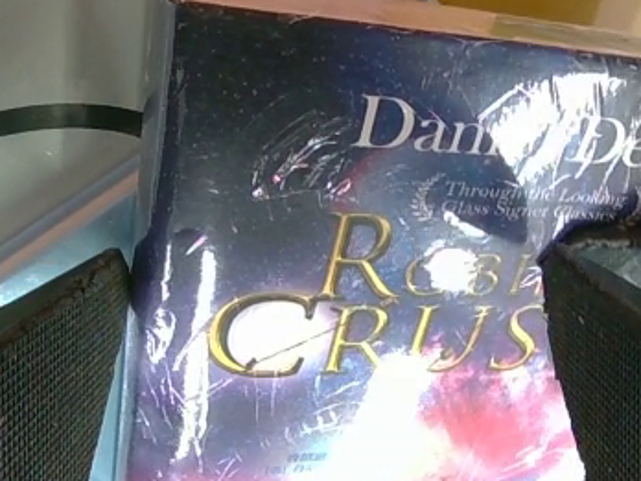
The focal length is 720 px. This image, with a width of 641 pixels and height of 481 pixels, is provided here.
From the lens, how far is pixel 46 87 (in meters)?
0.140

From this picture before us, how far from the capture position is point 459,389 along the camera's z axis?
172 millimetres

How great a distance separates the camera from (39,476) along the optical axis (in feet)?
0.358

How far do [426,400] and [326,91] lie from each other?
0.084 meters

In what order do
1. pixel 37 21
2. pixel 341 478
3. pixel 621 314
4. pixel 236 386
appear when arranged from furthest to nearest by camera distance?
pixel 341 478
pixel 236 386
pixel 37 21
pixel 621 314

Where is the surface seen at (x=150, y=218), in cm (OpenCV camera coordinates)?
(-3.1, -0.4, 13.1)

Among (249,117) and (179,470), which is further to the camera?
(179,470)

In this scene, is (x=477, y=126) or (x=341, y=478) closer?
(x=477, y=126)

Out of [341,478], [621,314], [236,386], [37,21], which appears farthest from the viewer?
[341,478]

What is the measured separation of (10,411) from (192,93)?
0.177 feet

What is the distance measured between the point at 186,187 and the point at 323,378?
57 mm

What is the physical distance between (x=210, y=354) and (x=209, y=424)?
0.064 ft

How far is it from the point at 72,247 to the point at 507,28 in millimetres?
99

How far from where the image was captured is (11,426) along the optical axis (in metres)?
0.100

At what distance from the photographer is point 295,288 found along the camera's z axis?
14.5 centimetres

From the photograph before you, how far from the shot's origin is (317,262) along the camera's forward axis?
0.466ft

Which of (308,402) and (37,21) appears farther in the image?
(308,402)

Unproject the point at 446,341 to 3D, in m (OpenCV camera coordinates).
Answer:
(0.028, 0.022, 0.163)

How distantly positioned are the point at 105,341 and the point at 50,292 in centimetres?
2.0

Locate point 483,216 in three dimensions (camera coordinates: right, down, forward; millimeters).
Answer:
(33, -5, 145)

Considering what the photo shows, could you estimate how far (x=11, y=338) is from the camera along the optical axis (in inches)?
3.95

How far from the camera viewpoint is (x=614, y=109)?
13.7 cm

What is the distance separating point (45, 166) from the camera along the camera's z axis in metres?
0.151
